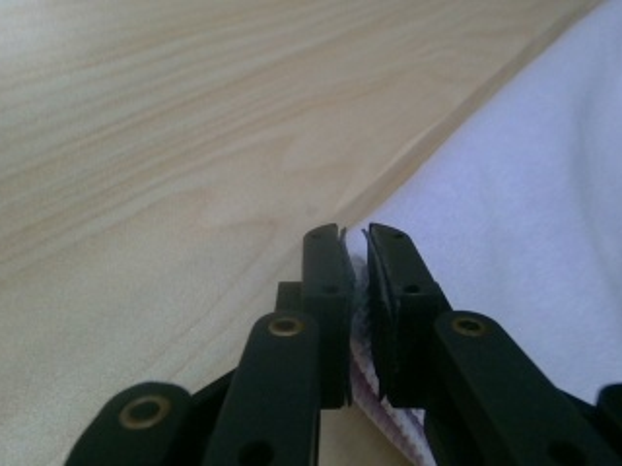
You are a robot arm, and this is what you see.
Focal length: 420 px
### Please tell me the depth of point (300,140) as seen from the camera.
~15.2cm

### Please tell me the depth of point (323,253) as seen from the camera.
~9.1cm

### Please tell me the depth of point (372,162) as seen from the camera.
~15.9cm

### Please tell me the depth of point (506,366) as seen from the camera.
~6.1cm

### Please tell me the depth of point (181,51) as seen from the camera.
~15.4cm

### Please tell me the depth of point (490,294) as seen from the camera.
~13.2cm

